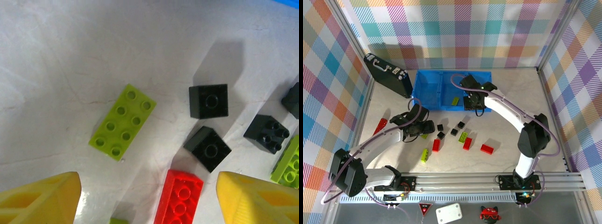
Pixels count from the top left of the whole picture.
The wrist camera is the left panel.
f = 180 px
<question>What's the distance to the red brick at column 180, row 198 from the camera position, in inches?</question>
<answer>The red brick at column 180, row 198 sits about 6.9 in away.</answer>
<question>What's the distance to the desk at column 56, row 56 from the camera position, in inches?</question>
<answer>The desk at column 56, row 56 sits about 6.4 in away.</answer>
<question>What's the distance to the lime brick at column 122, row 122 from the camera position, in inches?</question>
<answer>The lime brick at column 122, row 122 sits about 6.3 in away.</answer>
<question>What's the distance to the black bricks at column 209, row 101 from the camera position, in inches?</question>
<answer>The black bricks at column 209, row 101 sits about 6.8 in away.</answer>
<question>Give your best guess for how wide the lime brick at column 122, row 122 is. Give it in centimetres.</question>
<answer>Approximately 3.1 cm.</answer>
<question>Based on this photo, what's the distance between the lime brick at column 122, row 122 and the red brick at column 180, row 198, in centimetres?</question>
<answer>About 9.2 cm, straight-line.</answer>
